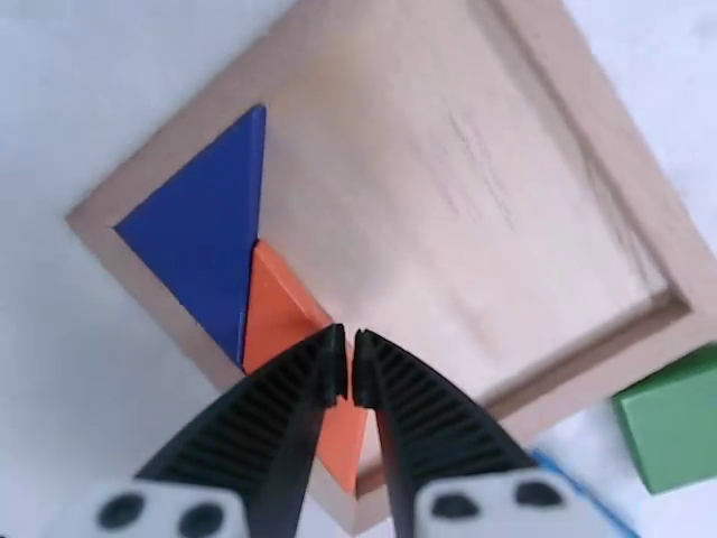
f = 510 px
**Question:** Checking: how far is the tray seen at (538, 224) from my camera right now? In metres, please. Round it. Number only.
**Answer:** 0.13

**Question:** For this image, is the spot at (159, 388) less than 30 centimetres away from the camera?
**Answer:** Yes

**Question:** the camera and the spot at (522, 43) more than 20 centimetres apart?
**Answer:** No

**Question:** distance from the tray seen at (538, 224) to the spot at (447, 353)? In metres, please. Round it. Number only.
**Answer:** 0.04

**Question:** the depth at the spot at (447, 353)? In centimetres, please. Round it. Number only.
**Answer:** 15

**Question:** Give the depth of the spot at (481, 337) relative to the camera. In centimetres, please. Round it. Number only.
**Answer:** 14

